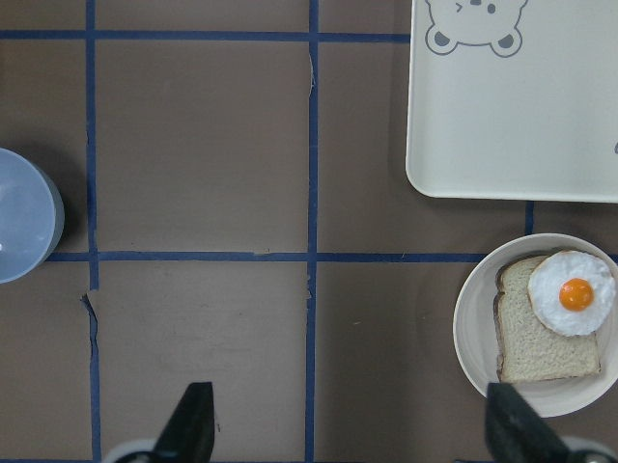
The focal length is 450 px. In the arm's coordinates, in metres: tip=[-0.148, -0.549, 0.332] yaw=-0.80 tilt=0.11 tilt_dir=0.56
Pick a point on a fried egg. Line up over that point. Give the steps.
Fried egg: at (572, 285)
Going straight down, the gripper lands at: (319, 282)
Gap right in the picture ≈ 0.265 m
Gap up in the picture ≈ -0.006 m
Picture right, in the arm's axes = (cos(yaw), sin(yaw)) = (cos(-0.80), sin(-0.80)) = (0.697, -0.717)
Picture up, in the arm's axes = (-sin(yaw), cos(yaw)) = (0.717, 0.697)
Move = gap right × picture right + gap up × picture up = 0.265 × (0.697, -0.717) + (-0.006) × (0.717, 0.697) = (0.180, -0.194) m
New position = tip + move = (-0.148, -0.549) + (0.180, -0.194) = (0.032, -0.743) m
Distance to move = √(0.180² + (-0.194)²) = 0.265 m
Lined up before moving (within 0.02 m)? 0.265 ≥ 0.02, so no
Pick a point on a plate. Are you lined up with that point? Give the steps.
Plate: at (554, 397)
Going straight down, the gripper lands at: (319, 282)
Gap right in the picture ≈ 0.254 m
Gap up in the picture ≈ -0.133 m
Picture right, in the arm's axes = (cos(yaw), sin(yaw)) = (cos(-0.80), sin(-0.80)) = (0.697, -0.717)
Picture up, in the arm's axes = (-sin(yaw), cos(yaw)) = (0.717, 0.697)
Move = gap right × picture right + gap up × picture up = 0.254 × (0.697, -0.717) + (-0.133) × (0.717, 0.697) = (0.082, -0.275) m
New position = tip + move = (-0.148, -0.549) + (0.082, -0.275) = (-0.066, -0.824) m
Distance to move = √(0.082² + (-0.275)²) = 0.287 m
Lined up (within 0.02 m)? 0.287 ≥ 0.02, so no
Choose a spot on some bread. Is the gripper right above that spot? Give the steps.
Bread: at (535, 354)
Going straight down, the gripper lands at: (319, 282)
Gap right in the picture ≈ 0.231 m
Gap up in the picture ≈ -0.082 m
Picture right, in the arm's axes = (cos(yaw), sin(yaw)) = (cos(-0.80), sin(-0.80)) = (0.697, -0.717)
Picture up, in the arm's axes = (-sin(yaw), cos(yaw)) = (0.717, 0.697)
Move = gap right × picture right + gap up × picture up = 0.231 × (0.697, -0.717) + (-0.082) × (0.717, 0.697) = (0.102, -0.223) m
New position = tip + move = (-0.148, -0.549) + (0.102, -0.223) = (-0.046, -0.772) m
Distance to move = √(0.102² + (-0.223)²) = 0.245 m
Lined up (within 0.02 m)? 0.245 ≥ 0.02, so no
